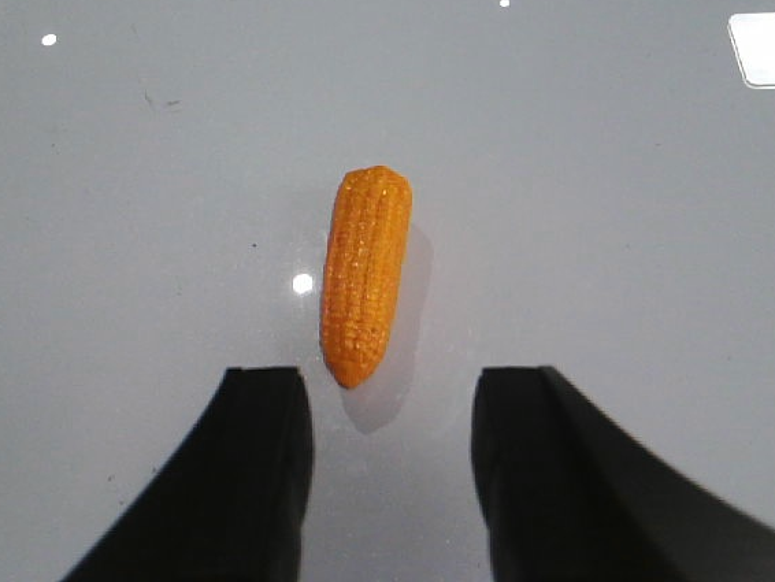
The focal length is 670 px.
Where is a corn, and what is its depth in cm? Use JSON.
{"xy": [374, 197], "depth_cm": 39.1}
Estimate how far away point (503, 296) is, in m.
0.40
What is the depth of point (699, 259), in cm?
39.4
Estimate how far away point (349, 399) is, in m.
0.37
